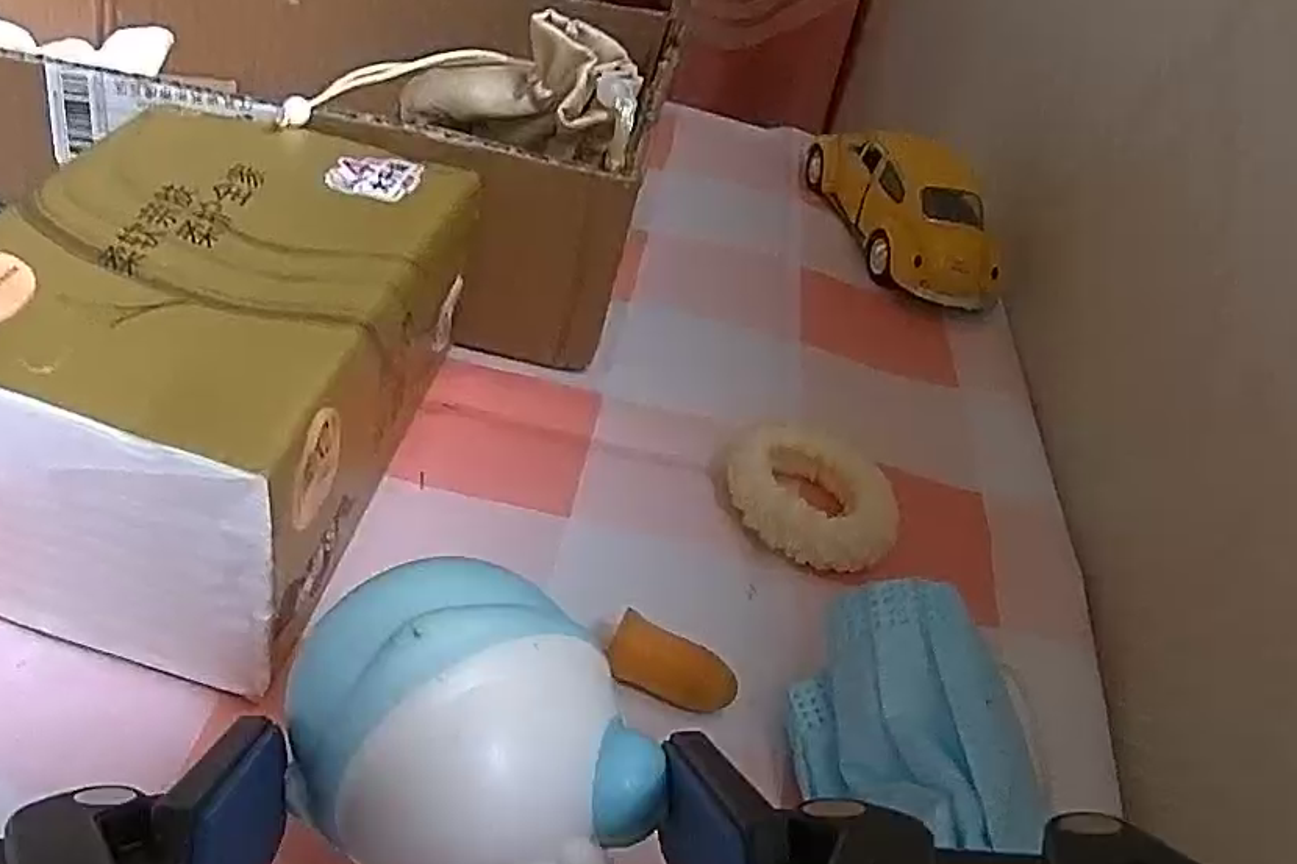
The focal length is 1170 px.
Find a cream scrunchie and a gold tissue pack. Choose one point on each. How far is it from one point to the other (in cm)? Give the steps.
Cream scrunchie: pixel (813, 496), depth: about 28.9 cm
Gold tissue pack: pixel (167, 349), depth: about 20.4 cm
Difference across the image: about 14.4 cm
Depth difference = 28.9 - 20.4 = 8.5 cm
Straight-line distance = sqrt(difference across the image^2 + depth difference^2) = sqrt(14.4^2 + 8.5^2) = 16.7 cm
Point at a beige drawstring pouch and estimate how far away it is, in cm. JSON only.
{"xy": [518, 99], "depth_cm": 30.2}
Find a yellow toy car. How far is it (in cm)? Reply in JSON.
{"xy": [913, 214], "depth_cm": 38.7}
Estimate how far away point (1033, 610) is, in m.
0.271
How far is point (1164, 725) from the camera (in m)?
0.228
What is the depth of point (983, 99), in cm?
48.6
